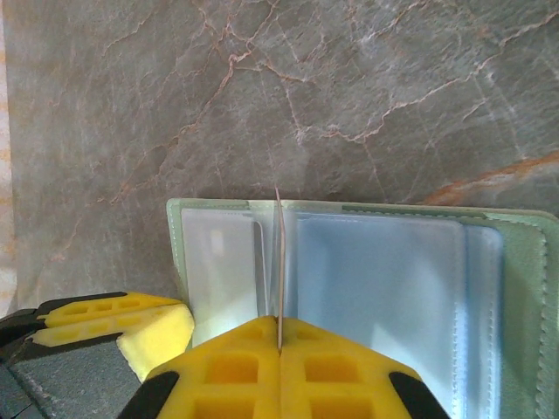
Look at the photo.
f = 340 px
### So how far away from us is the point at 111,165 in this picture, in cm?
24 centimeters

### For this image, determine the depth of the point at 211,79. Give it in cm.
16 centimeters

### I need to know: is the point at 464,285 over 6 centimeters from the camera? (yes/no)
yes

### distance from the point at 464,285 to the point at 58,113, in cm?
35 centimeters

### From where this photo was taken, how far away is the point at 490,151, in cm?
9 centimeters

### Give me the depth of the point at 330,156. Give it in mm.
121 millimeters

